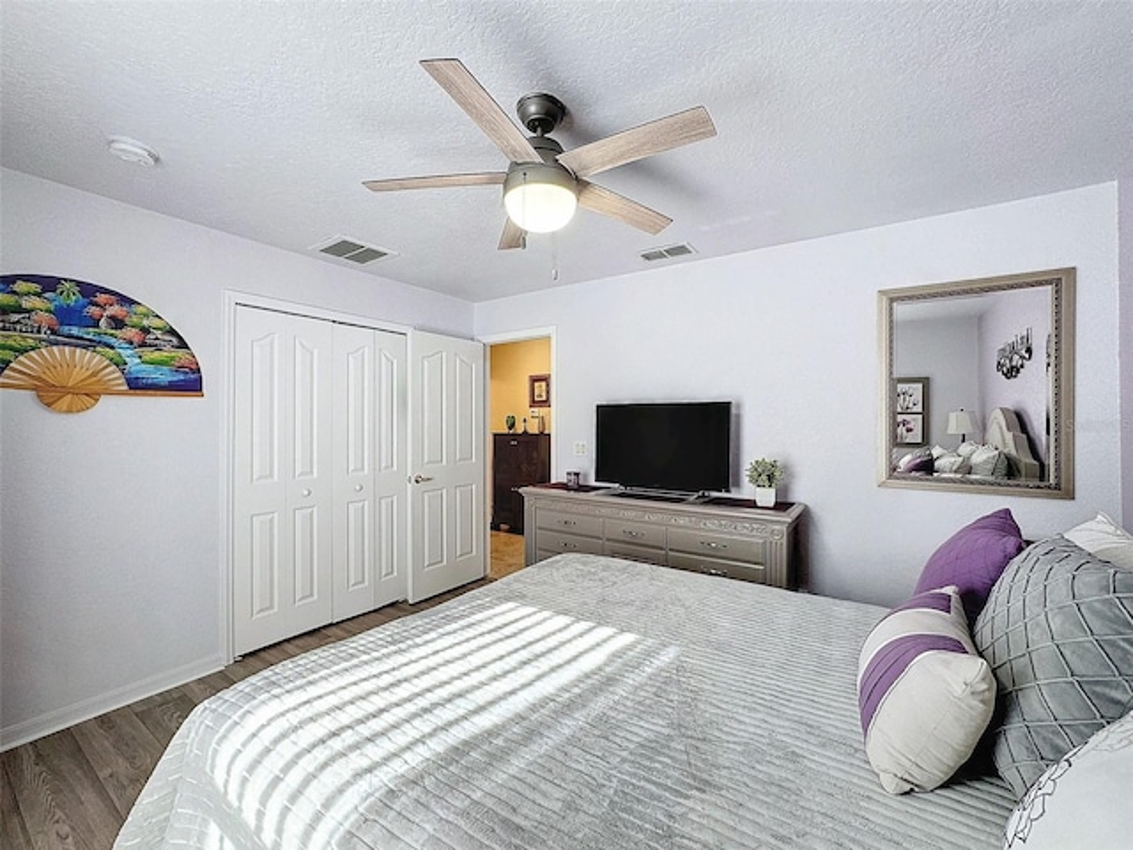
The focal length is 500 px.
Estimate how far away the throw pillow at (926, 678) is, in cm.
94.4
